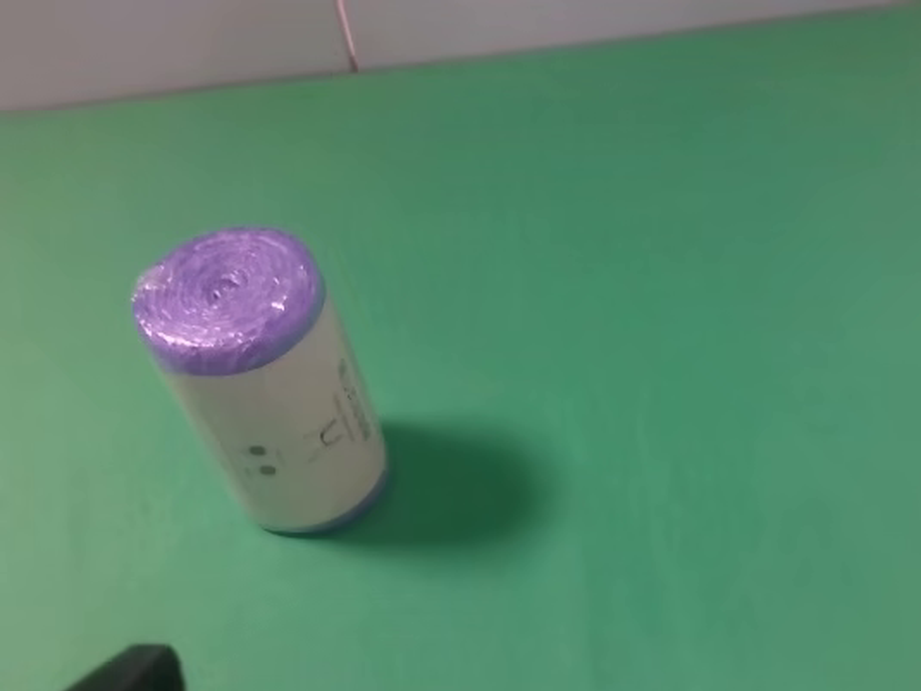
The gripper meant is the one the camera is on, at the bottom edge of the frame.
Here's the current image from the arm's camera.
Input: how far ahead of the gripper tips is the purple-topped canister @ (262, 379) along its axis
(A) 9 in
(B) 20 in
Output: (A)
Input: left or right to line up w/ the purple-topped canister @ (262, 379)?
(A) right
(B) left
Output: (B)
